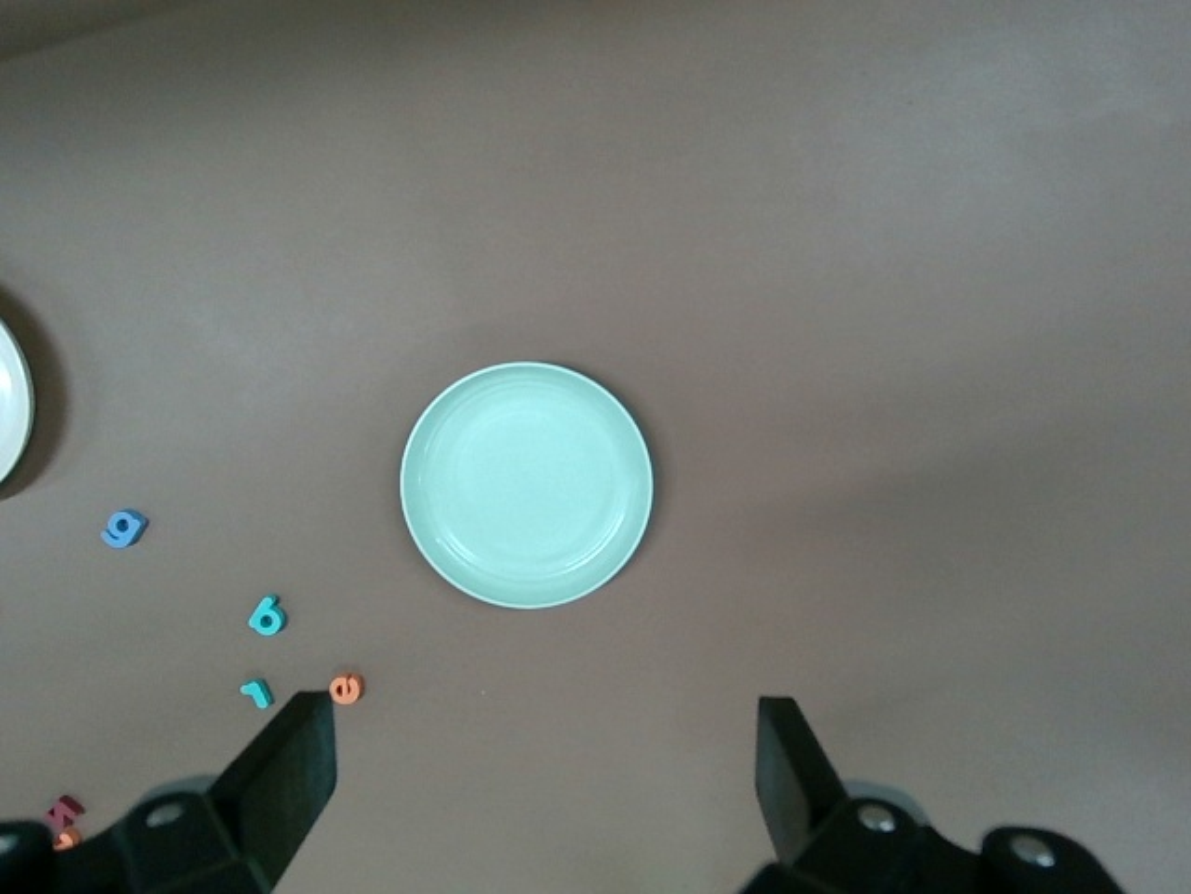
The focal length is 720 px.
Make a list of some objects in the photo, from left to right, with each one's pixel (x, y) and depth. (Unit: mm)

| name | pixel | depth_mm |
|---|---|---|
| white plate | [15, 384] | 559 |
| teal number one | [257, 690] | 615 |
| teal number one | [268, 619] | 611 |
| orange plastic number | [348, 688] | 617 |
| turquoise plate | [523, 485] | 586 |

